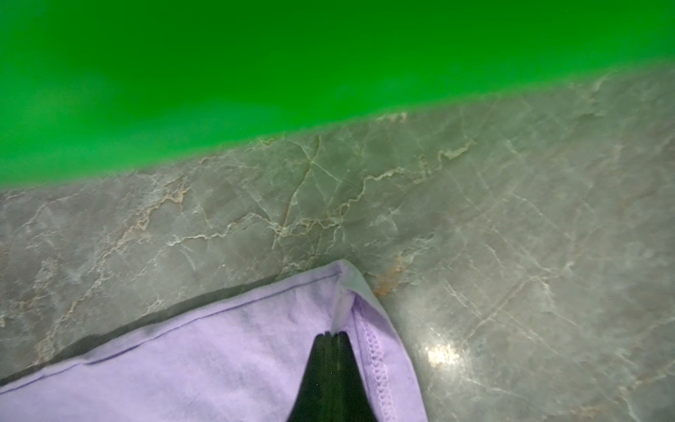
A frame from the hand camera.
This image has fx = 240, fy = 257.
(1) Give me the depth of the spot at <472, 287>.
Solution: 10.9 centimeters.
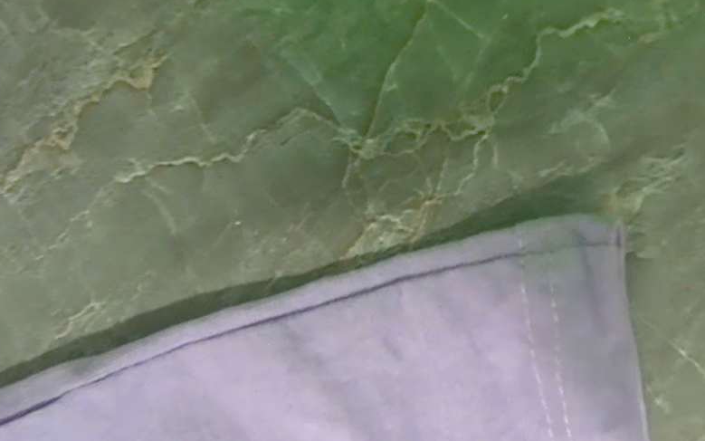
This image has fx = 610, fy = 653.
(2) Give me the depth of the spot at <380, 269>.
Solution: 14.1 centimeters.
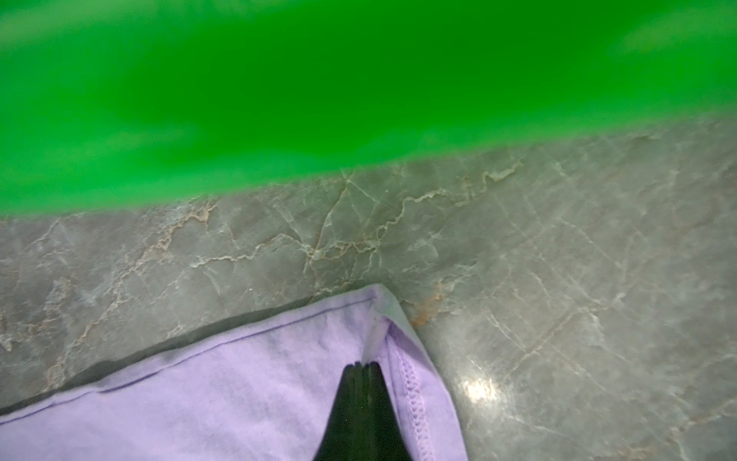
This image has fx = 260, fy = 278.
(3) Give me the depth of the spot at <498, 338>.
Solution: 11.2 centimeters.
